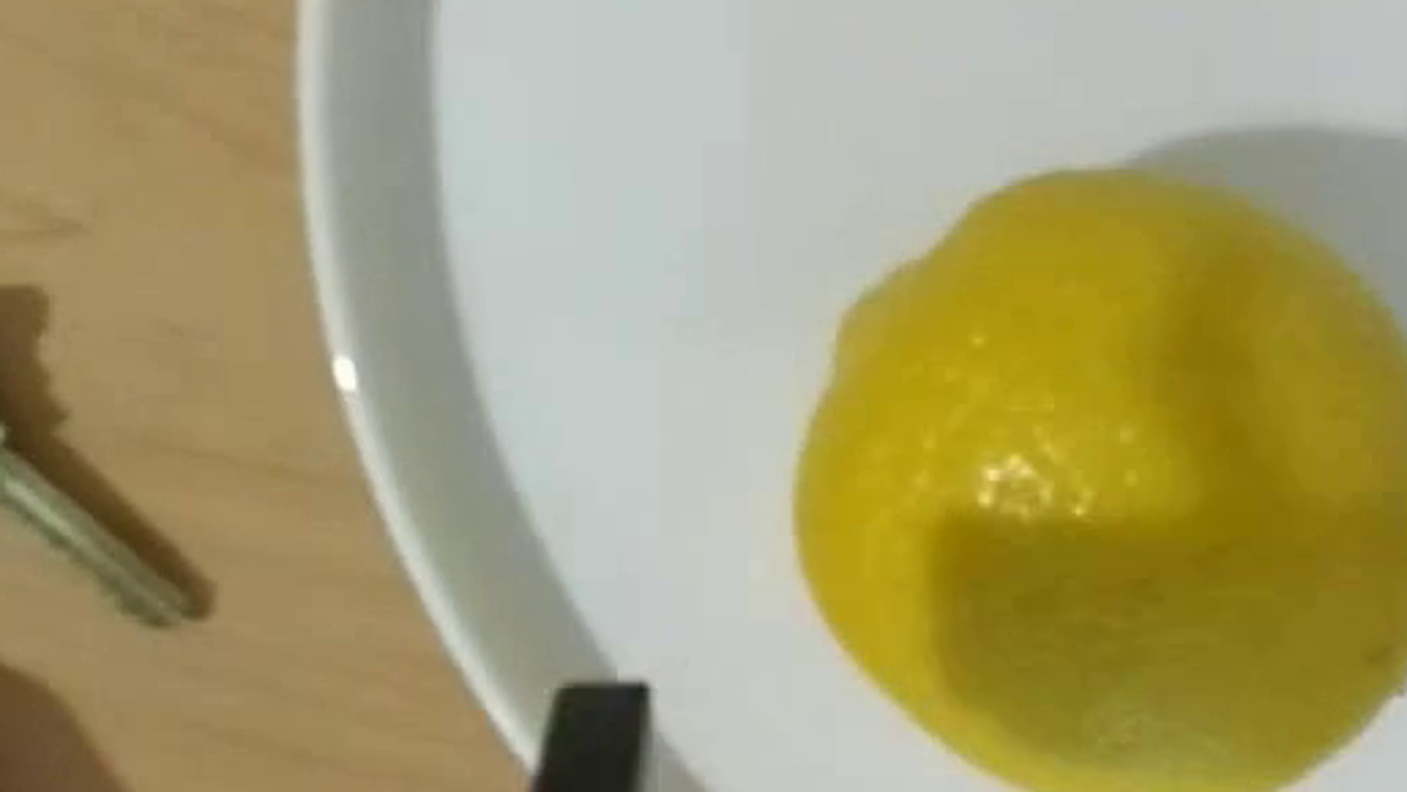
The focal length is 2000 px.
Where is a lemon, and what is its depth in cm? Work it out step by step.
Pixel: (1121, 462)
Opposite edges: (902, 266), (1362, 725)
Apparent size = sqrt((1362 - 902)^2 + (725 - 266)^2) = 650 px
Physical size ≈ 6.8 cm
Distance from the camera = focal length * physical size / apparent size = 2000 * 6.8 / 650 = 20.9 cm
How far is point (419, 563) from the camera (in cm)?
23.6
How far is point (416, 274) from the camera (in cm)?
23.4
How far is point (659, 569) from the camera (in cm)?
24.6
